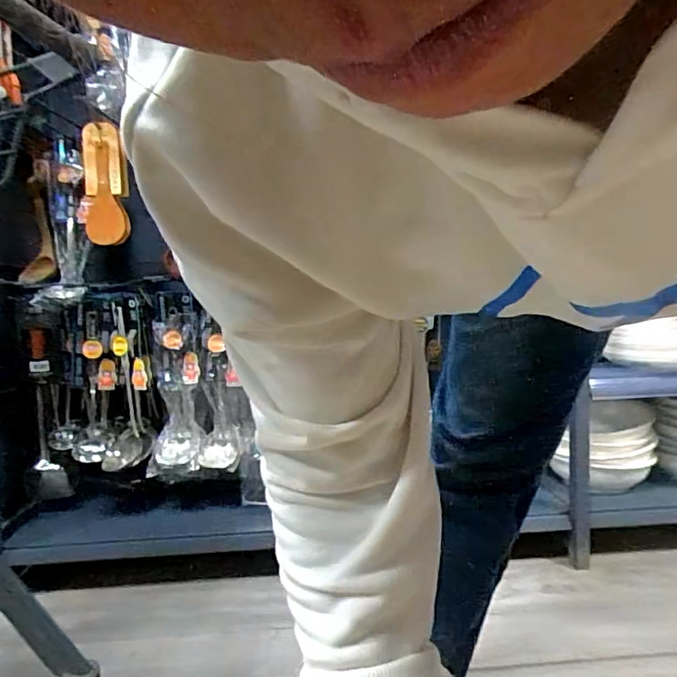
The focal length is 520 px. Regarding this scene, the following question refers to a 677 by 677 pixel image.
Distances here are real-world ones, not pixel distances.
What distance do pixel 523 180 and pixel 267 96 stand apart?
0.306 feet

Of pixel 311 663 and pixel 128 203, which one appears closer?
pixel 311 663

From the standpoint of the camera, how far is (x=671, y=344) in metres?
1.157

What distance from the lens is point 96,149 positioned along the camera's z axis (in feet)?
3.464

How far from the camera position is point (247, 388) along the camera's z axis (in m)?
0.318

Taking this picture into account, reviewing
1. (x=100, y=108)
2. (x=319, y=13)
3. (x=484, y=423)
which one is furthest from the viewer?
(x=100, y=108)

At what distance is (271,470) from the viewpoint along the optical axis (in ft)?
1.094

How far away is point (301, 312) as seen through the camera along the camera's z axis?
0.250 meters

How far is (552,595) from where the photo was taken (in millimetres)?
1110

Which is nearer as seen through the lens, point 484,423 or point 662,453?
point 484,423

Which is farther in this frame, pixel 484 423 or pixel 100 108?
pixel 100 108

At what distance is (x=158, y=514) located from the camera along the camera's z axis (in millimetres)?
1152

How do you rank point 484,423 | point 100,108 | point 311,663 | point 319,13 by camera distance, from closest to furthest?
point 319,13 → point 311,663 → point 484,423 → point 100,108

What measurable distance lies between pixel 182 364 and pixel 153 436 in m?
0.190

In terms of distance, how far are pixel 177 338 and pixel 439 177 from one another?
1.019 metres

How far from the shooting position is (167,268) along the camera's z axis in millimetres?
1188

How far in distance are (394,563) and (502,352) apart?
31.6 centimetres

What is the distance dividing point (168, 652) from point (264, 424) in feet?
2.582

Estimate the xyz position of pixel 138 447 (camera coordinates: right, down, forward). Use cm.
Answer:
(-45.0, 24.5, 118.0)

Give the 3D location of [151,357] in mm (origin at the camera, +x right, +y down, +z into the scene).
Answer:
(-415, 43, 1164)

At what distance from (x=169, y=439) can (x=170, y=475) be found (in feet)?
0.255

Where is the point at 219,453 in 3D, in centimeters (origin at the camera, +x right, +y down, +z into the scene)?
(-26.5, 25.5, 116.7)

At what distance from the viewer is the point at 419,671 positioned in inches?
11.75
